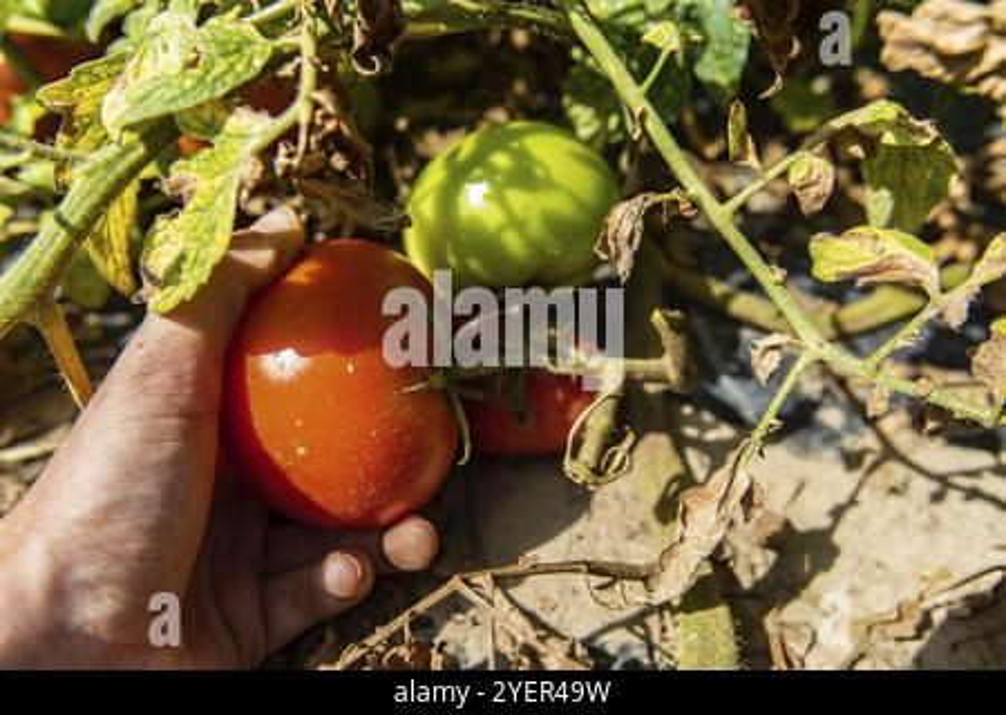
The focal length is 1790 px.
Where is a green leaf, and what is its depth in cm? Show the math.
Position in the image: (204, 206)
Edges: (157, 311), (240, 110)
Size in pixels = √((240 - 157)² + (311 - 110)²) = 217 px
Actual size ≈ 5.3 cm
Depth = focal length · actual size / size in pixels = 1790 · 5.3 / 217 = 43.7 cm
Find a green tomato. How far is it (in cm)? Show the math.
Position in the image: (510, 208)
Edges: (405, 231), (615, 186)
Size in pixels = √((615 - 405)² + (231 - 186)²) = 215 px
Actual size ≈ 6.1 cm
Depth = focal length · actual size / size in pixels = 1790 · 6.1 / 215 = 50.8 cm
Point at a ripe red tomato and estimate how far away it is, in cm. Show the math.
Position in the image: (334, 396)
Edges: (311, 249), (354, 528)
Size in pixels = √((354 - 311)² + (528 - 249)²) = 282 px
Actual size ≈ 7.7 cm
Depth = focal length · actual size / size in pixels = 1790 · 7.7 / 282 = 48.9 cm
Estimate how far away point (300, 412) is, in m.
0.48
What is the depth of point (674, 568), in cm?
46.0
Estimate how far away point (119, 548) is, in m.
0.46
